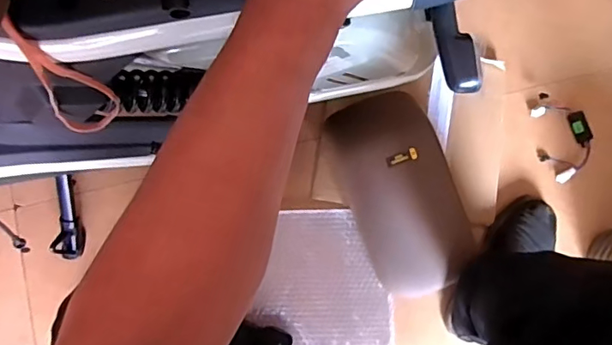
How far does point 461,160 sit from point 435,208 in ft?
0.454

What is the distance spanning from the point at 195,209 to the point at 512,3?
971mm

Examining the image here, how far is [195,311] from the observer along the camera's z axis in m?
0.298

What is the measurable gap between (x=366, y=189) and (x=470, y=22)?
0.429 metres

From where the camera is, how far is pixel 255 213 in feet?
1.010

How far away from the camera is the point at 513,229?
882 mm

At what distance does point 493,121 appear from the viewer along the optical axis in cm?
94.7

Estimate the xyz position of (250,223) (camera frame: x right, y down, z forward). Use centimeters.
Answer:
(-3.2, 3.0, 30.7)

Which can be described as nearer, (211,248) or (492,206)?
(211,248)

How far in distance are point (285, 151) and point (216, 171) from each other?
46mm

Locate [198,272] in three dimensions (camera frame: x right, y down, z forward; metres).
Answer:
(-0.061, 0.056, 0.295)

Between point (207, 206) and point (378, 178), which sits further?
point (378, 178)

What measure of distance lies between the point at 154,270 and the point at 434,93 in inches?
29.96

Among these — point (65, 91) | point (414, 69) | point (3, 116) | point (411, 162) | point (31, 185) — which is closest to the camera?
point (65, 91)

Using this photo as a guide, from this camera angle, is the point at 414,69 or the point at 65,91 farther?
the point at 414,69

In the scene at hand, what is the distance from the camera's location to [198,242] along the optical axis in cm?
29.1

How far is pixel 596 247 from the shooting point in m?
0.907

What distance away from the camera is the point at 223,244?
299mm

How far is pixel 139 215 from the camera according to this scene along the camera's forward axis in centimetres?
29.1

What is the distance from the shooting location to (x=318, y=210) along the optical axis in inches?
35.78

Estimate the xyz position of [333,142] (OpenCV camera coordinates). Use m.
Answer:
(0.045, -0.049, 0.845)

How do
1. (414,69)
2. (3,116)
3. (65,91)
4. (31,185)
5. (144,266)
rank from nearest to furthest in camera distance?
(144,266) → (65,91) → (3,116) → (414,69) → (31,185)

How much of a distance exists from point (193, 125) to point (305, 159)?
0.639 metres
